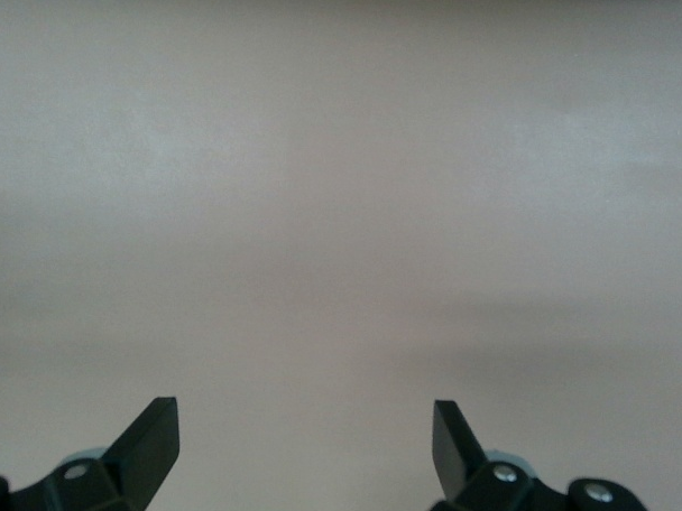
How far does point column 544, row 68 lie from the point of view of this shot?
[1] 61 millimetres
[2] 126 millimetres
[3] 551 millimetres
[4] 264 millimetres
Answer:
3
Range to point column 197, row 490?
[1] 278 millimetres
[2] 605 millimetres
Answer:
2
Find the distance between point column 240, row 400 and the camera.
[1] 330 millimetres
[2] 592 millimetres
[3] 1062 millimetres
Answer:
2
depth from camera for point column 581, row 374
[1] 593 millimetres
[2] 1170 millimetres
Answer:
1
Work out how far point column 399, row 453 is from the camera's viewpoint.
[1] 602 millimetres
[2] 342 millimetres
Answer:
1
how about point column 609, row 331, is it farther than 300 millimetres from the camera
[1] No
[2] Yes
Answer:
2
